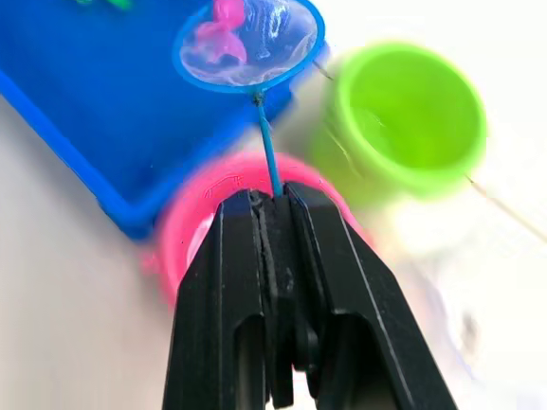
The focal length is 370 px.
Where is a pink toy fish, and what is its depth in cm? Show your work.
Pixel: (215, 35)
Opposite edges: (202, 23), (243, 23)
Span in the image = 243 − 202 = 41 px
Physical span ≈ 2.2 cm
Distance = focal length × physical span / span in the image = 370 × 2.2 / 41 = 19.9 cm
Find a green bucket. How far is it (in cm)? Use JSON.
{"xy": [402, 130], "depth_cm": 31.0}
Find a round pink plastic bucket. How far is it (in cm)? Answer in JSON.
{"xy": [185, 222], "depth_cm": 24.3}
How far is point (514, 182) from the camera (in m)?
0.338
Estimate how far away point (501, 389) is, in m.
0.266
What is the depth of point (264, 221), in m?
0.075
